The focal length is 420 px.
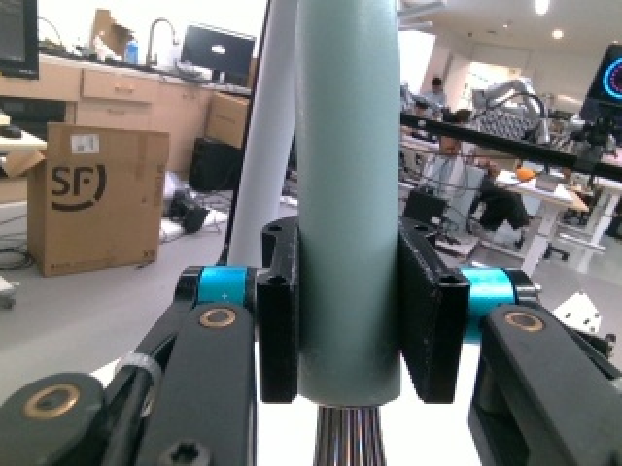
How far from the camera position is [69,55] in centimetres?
267.4

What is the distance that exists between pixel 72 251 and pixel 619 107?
202.5 centimetres

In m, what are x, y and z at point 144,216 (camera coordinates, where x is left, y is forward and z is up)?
(0.814, 2.038, 0.081)

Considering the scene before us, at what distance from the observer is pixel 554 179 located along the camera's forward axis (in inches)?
139.07

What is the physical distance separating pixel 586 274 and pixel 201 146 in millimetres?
3821

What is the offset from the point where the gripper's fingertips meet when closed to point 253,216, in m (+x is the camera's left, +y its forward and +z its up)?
(0.034, 0.073, 0.014)

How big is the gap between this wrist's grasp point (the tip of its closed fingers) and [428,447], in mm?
513

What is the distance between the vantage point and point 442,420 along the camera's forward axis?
586 mm

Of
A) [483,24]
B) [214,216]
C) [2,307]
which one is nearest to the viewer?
[2,307]

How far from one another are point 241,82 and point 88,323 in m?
2.74

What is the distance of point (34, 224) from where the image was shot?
5.954 ft

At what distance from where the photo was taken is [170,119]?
3.19 m

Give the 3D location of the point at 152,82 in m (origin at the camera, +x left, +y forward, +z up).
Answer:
(1.127, 2.953, 1.072)

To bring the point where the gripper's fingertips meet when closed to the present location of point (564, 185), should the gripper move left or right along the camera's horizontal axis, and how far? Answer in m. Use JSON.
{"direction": "right", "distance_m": 2.174}

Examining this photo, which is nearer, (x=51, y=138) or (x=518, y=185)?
(x=51, y=138)

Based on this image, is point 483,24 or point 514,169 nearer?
point 514,169

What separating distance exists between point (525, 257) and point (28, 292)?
3.50 metres

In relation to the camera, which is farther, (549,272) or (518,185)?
(549,272)

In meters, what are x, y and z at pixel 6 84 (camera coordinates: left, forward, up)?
(1.618, 2.179, 0.792)

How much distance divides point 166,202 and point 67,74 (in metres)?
0.94

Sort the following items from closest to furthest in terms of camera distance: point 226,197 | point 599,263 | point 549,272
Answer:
point 226,197
point 549,272
point 599,263

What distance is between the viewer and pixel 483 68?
5.09m

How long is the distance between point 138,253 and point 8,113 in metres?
1.10

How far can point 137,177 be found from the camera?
75.95 inches

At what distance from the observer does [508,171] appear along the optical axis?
3.70m

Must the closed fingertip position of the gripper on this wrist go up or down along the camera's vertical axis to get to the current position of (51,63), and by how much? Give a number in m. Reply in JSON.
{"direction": "up", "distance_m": 0.979}

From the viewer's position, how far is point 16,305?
1.58 m
